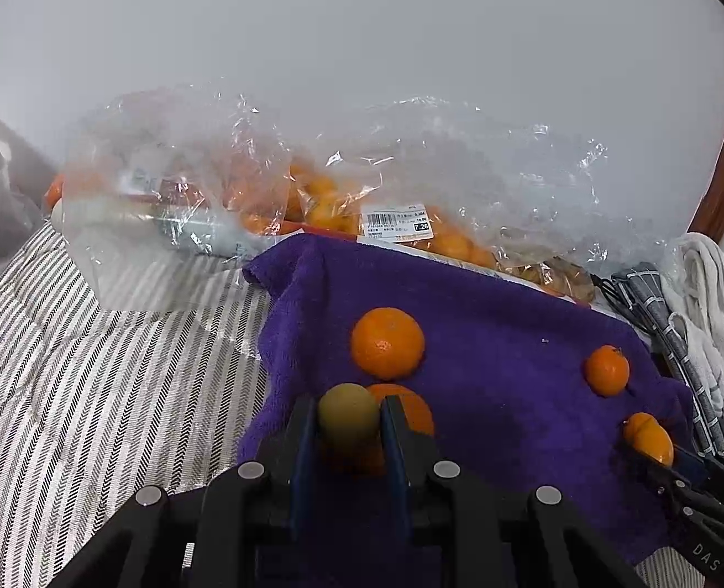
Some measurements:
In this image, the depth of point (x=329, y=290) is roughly 7.8 in.
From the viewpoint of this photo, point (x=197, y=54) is 9.5 in away.
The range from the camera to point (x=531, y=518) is 2.4 in.
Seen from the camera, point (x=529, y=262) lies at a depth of 12.2 in.
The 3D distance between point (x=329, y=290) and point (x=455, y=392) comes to 3.7 in.
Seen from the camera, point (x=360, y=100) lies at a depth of 11.4 in.
